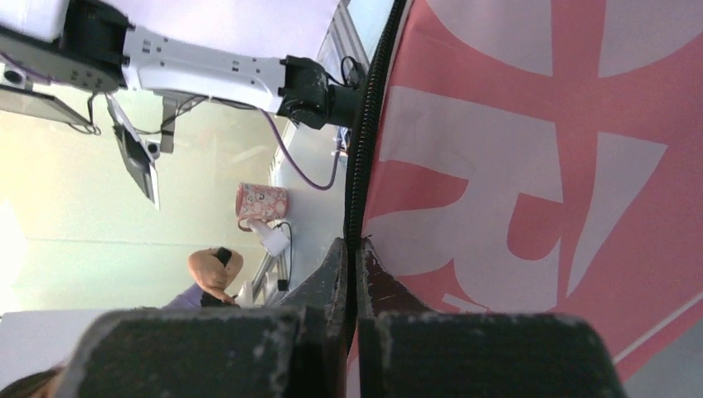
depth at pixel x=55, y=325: 157 cm
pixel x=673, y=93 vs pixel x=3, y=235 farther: pixel x=3, y=235
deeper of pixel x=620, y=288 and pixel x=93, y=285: pixel x=93, y=285
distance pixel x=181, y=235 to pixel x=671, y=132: 162 cm
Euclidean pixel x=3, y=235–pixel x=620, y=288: 185 cm
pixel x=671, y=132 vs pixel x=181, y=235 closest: pixel x=671, y=132
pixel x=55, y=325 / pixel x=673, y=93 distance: 213 cm
